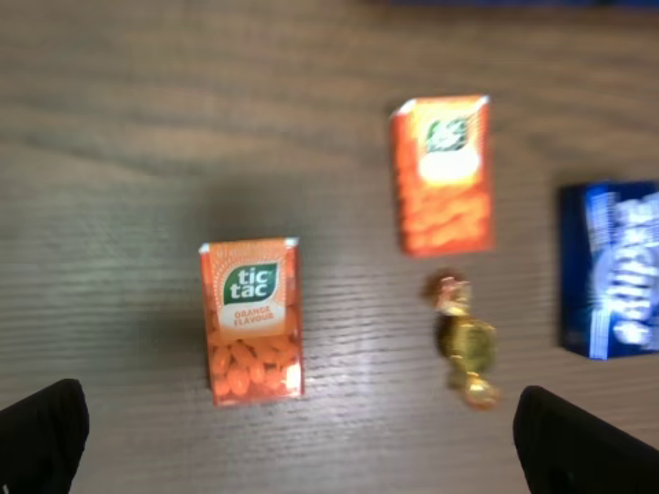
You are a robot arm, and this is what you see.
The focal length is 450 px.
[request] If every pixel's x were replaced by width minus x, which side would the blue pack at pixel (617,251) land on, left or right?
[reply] Left.
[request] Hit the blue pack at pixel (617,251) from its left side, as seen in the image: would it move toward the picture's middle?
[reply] No.
